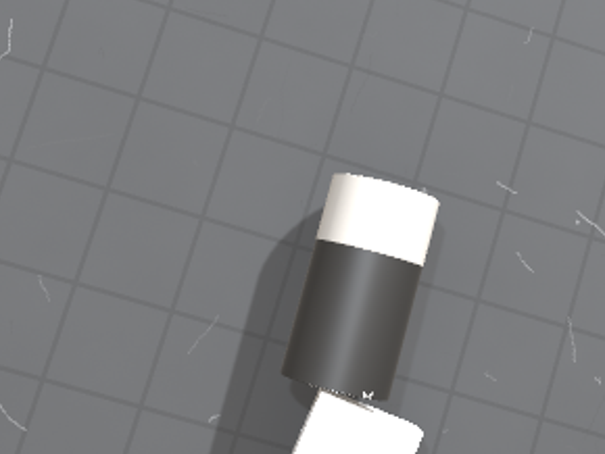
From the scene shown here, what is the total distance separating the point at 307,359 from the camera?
289 mm

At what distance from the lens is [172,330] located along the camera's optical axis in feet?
1.048

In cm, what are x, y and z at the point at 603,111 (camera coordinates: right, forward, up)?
(9.9, 32.3, 3.8)

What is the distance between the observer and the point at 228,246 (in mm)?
321

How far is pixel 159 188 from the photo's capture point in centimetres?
32.2

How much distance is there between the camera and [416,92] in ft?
1.063

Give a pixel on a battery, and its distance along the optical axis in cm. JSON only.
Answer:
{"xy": [359, 286], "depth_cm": 28.7}

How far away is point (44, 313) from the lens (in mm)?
320

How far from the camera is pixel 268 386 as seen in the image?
318mm

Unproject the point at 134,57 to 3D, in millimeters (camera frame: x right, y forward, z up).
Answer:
(-52, 325, 53)

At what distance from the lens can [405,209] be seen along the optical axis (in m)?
0.290
